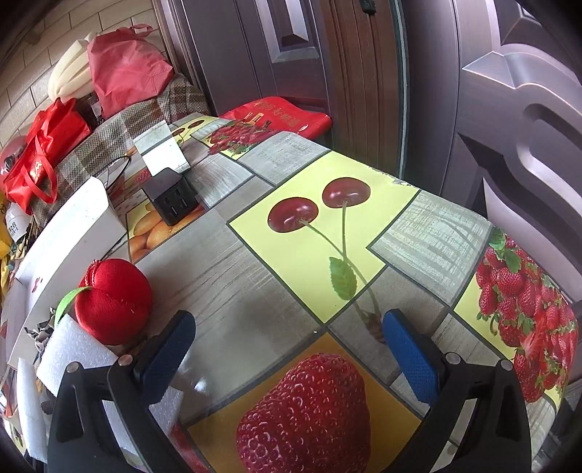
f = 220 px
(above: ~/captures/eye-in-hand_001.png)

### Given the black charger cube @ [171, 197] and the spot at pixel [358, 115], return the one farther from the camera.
the spot at pixel [358, 115]

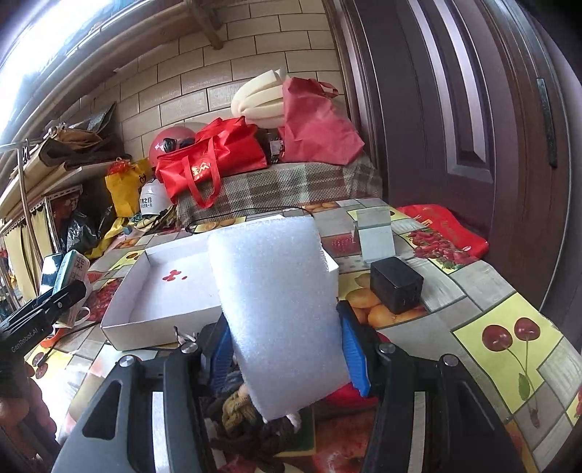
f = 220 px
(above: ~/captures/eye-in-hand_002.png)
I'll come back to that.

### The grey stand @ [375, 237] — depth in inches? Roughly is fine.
13 in

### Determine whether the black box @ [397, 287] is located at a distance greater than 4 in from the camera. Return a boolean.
true

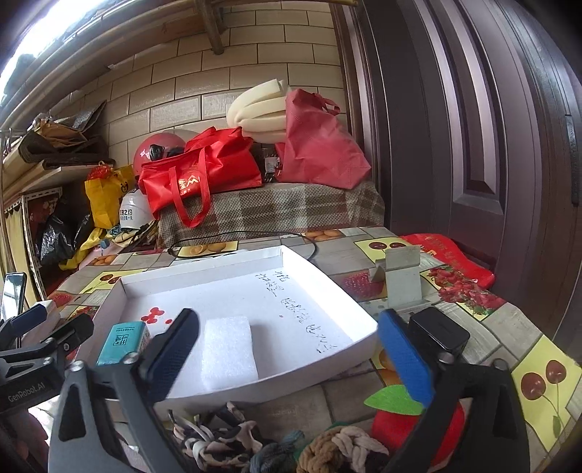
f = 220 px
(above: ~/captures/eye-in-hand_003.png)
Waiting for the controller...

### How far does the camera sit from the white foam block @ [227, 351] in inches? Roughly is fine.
7 in

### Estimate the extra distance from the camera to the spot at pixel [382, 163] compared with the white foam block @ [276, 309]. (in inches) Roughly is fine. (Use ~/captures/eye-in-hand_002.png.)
24 in

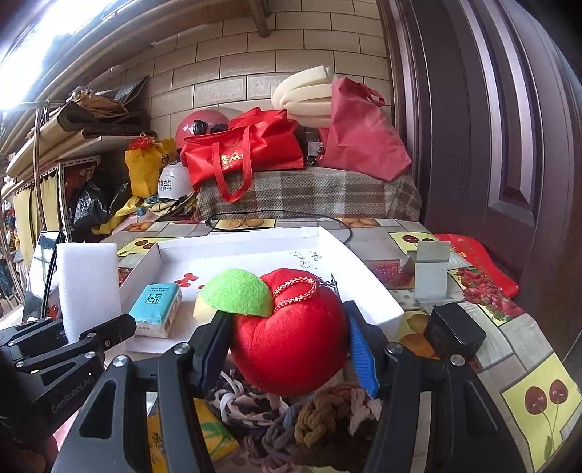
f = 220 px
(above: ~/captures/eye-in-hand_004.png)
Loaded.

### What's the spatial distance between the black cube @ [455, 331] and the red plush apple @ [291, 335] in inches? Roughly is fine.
7 in

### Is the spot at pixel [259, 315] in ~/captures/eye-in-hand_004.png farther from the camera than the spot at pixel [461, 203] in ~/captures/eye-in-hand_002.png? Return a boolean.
false

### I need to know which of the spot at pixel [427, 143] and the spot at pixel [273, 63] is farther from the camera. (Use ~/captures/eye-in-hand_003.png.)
the spot at pixel [273, 63]

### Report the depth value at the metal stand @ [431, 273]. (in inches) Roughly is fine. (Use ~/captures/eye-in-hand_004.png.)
10 in

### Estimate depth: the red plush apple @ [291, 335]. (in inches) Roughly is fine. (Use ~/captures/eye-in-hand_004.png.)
4 in

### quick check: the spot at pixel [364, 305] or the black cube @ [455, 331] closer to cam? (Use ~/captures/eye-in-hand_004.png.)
the black cube @ [455, 331]

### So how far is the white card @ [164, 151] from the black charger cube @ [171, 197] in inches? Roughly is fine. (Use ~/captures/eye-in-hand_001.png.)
5 in

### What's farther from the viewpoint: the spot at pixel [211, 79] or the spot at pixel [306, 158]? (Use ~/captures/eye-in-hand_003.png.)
the spot at pixel [211, 79]

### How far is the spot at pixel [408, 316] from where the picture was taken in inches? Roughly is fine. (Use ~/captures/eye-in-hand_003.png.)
9 in

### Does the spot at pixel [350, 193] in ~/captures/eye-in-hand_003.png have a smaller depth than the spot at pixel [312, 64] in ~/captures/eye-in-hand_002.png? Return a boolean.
true

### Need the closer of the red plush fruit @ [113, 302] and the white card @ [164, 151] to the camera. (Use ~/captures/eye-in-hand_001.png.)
the red plush fruit

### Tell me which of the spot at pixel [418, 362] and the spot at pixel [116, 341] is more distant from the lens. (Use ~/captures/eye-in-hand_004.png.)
the spot at pixel [116, 341]

